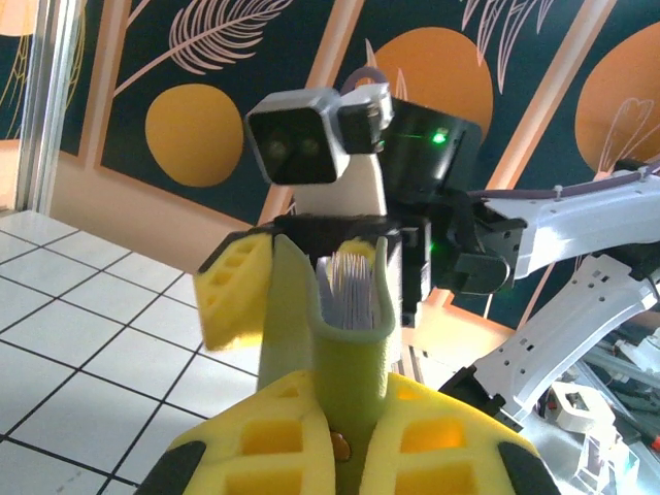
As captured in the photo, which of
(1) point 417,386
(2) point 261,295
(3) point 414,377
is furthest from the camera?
(3) point 414,377

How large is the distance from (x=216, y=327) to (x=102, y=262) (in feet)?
1.947

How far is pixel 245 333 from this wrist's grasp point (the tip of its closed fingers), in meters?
0.094

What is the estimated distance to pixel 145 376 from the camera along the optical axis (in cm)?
48.3

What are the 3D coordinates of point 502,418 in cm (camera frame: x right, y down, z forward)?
(18.3, 17.7, 42.5)

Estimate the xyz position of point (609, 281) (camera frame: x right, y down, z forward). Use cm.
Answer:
(29.0, 3.2, 41.6)

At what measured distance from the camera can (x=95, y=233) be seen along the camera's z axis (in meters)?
0.782

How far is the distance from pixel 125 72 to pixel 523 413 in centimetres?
77.3

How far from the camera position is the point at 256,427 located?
7.1cm

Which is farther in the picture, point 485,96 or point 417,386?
point 485,96

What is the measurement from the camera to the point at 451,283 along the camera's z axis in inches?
11.62

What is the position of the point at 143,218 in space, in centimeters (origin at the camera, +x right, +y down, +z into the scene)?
(-34.8, -6.0, 76.7)

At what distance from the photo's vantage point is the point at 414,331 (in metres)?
0.793

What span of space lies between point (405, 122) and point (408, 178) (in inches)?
1.38

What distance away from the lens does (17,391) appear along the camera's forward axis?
403 millimetres

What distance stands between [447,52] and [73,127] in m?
0.656

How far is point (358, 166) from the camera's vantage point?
7.97 inches

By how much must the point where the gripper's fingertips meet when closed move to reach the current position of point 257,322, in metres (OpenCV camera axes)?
(-0.034, -0.001, 0.093)

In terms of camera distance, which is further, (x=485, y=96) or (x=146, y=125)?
(x=146, y=125)

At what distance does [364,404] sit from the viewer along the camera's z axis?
0.232 ft

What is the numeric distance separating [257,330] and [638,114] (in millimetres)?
749

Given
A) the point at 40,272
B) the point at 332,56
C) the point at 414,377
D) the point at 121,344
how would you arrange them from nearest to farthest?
the point at 121,344 < the point at 40,272 < the point at 332,56 < the point at 414,377

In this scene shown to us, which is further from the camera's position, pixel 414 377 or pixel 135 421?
pixel 414 377

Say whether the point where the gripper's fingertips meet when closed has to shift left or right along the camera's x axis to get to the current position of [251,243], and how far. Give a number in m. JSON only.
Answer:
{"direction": "left", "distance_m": 0.039}

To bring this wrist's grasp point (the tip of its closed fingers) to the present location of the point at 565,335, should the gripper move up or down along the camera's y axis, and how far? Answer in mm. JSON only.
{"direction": "down", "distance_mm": 56}

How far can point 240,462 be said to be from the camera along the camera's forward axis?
59 mm

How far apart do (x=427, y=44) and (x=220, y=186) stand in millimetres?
421
